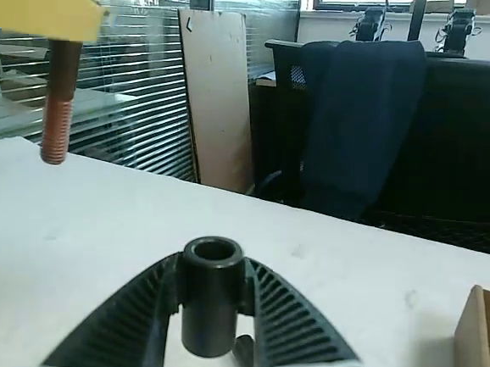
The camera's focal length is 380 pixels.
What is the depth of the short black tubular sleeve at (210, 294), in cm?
13.1
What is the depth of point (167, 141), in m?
1.376
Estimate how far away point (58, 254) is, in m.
0.365
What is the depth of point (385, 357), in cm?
27.1
